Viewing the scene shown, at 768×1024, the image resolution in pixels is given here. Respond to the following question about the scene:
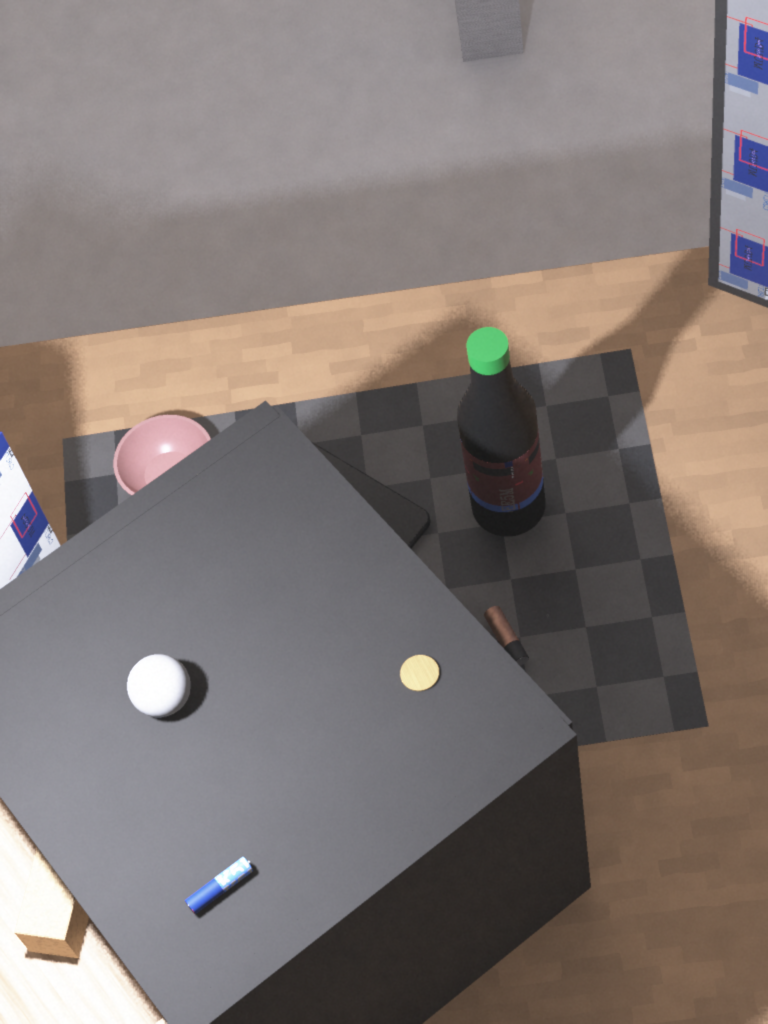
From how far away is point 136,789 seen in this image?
1347 mm

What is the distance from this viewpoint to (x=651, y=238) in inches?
115.09

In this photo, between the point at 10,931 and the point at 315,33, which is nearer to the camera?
the point at 10,931

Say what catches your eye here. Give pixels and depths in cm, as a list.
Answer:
- battery (219, 885): 129.8 cm
- coin (419, 673): 136.1 cm

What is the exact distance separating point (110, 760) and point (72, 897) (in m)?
0.11

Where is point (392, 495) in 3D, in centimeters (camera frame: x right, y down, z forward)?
(0.7, -1.3, 174.3)

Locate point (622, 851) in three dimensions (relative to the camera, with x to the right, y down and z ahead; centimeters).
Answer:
(17.5, 25.0, 158.1)

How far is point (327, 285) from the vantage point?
2947 millimetres

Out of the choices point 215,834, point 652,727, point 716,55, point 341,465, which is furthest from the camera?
point 341,465

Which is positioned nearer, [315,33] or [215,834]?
[215,834]

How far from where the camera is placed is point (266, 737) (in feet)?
4.44

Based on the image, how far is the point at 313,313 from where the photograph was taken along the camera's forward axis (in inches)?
72.92

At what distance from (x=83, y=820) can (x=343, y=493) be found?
0.28 meters

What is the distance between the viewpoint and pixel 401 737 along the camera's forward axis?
134.3 cm

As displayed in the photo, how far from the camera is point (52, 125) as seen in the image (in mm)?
3147

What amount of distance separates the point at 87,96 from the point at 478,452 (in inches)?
68.03

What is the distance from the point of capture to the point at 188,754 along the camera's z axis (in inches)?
53.33

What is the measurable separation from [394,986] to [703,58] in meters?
1.95
